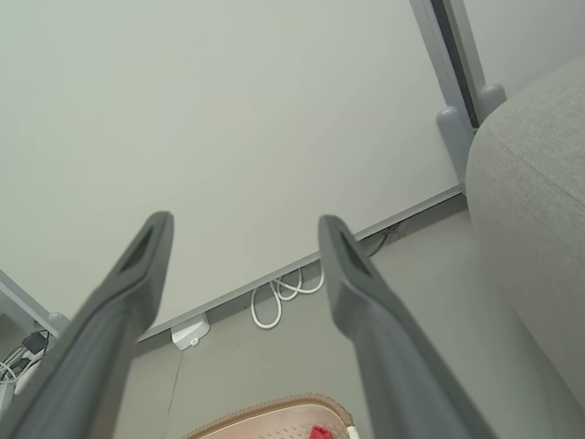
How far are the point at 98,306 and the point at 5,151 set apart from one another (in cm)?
73.3

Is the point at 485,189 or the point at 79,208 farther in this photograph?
the point at 79,208

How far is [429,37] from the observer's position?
23.62 inches

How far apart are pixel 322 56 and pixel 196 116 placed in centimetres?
23.3

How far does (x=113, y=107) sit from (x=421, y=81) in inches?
20.74

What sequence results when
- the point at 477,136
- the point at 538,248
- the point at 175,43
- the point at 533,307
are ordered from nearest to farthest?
the point at 538,248, the point at 533,307, the point at 477,136, the point at 175,43

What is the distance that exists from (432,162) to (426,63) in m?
0.18

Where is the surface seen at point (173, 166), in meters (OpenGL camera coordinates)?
(-0.222, 0.098, -0.658)

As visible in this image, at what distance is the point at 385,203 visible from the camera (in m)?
0.75

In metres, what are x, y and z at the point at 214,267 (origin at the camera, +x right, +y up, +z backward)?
(-0.172, -0.104, -0.790)

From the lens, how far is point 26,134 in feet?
1.94

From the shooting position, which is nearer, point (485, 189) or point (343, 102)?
point (485, 189)

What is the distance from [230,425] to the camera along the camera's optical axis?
1.624 ft

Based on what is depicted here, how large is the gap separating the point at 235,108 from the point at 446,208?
51.2 cm

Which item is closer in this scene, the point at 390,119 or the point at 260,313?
the point at 390,119

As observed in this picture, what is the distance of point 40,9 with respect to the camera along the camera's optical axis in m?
0.50

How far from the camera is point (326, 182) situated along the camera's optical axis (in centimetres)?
71.2

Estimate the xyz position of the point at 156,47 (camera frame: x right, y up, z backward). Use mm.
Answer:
(-216, 274, -551)

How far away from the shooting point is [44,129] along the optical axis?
0.59 metres

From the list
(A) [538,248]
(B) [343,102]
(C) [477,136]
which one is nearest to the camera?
(A) [538,248]

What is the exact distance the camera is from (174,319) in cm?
85.5

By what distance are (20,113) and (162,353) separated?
63.6 cm

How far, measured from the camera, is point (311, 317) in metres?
0.78
